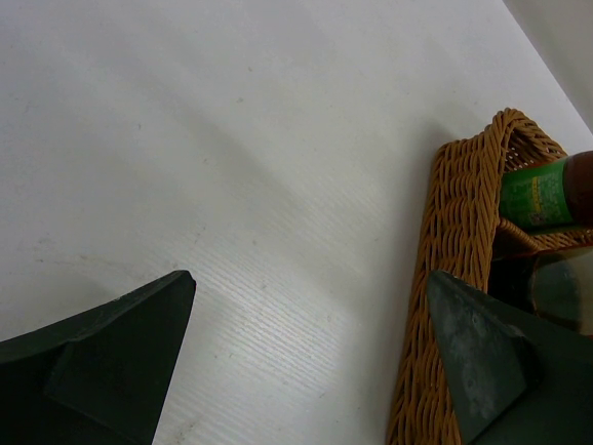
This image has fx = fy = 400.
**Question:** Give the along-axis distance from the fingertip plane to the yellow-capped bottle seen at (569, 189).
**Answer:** In the gripper's forward direction, the gap from the tips to the yellow-capped bottle seen at (569, 189) measures 0.106m.

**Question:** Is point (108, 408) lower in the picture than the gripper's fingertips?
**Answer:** Yes.

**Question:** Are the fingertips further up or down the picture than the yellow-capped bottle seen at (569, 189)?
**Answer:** In the picture, the fingertips appear further down.

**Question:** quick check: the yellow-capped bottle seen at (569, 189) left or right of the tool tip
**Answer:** With the gripper as reference, the yellow-capped bottle seen at (569, 189) sits to the right.

